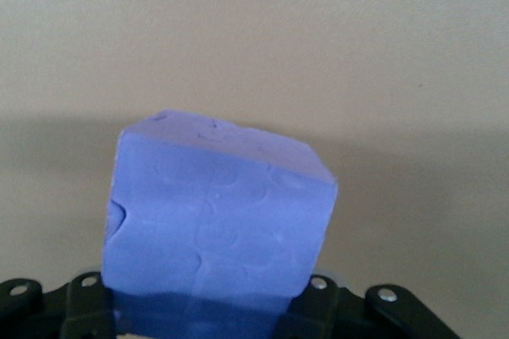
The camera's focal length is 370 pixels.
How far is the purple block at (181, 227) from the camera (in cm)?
9.7
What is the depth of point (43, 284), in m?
0.224
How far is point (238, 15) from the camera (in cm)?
18.7
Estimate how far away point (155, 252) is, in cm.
9.8
